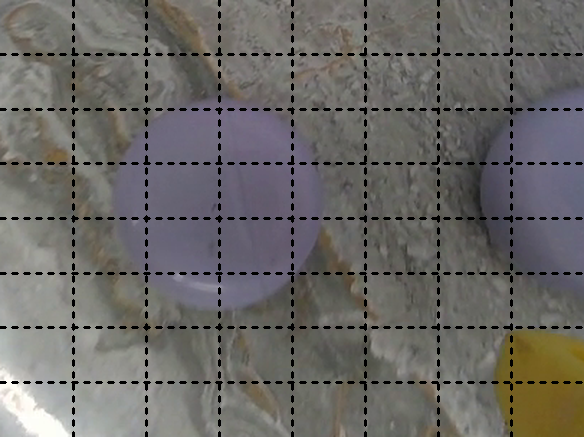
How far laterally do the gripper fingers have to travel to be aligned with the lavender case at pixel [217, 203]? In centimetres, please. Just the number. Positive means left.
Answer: +0.4
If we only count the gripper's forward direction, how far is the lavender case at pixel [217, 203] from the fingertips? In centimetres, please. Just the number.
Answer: 4.0
